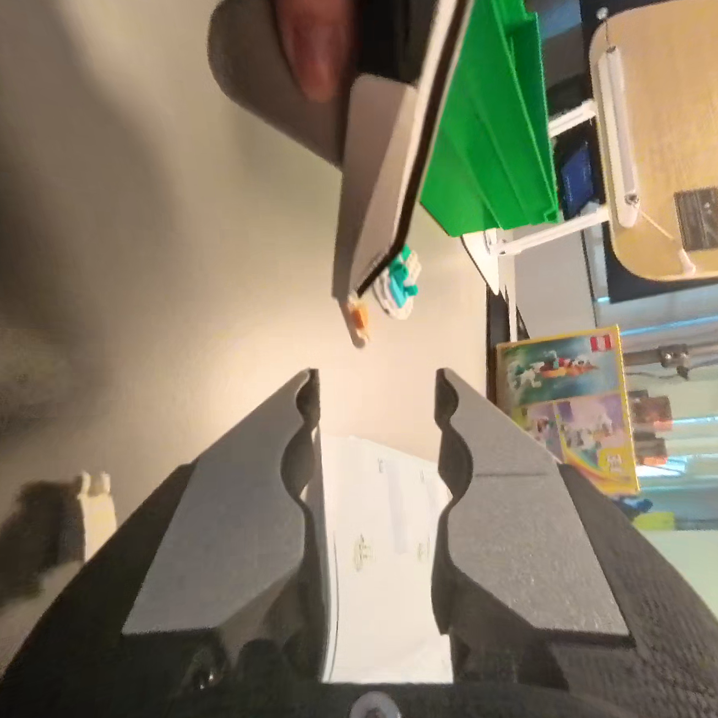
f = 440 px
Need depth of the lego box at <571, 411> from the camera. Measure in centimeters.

roughly 49.1 centimeters

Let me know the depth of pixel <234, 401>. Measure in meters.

roughly 0.177 meters

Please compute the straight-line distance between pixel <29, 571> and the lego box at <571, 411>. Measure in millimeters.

roughly 503 millimeters

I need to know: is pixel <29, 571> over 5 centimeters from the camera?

yep

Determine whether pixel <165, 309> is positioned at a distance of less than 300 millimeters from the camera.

yep

